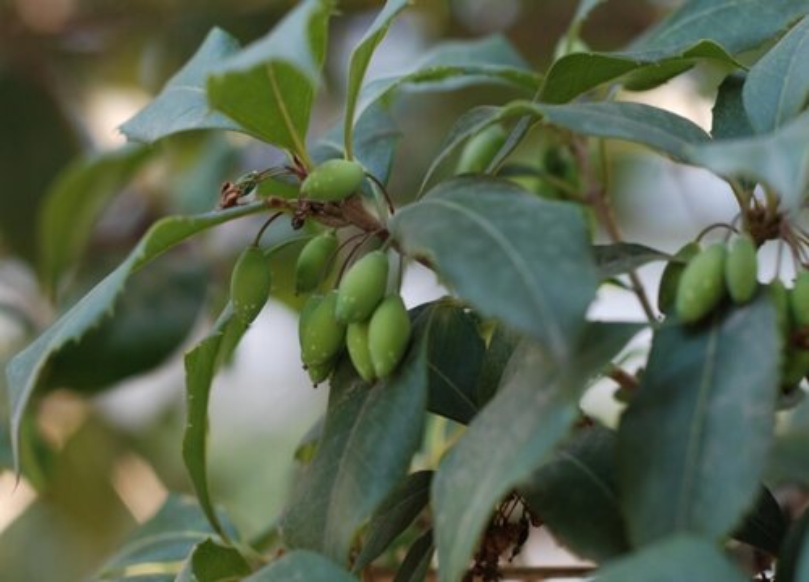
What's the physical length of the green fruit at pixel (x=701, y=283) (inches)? That's around 0.6 in.
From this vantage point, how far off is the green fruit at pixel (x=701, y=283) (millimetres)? Roughly 313 mm from the viewpoint.
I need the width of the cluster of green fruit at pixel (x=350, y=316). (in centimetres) About 1.9 cm.
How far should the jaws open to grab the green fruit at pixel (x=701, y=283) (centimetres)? Roughly 0.7 cm.
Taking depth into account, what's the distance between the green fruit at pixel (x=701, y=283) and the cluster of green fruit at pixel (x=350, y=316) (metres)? I get 0.065 m.
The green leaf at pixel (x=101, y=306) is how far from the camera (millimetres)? Depth: 334 mm.
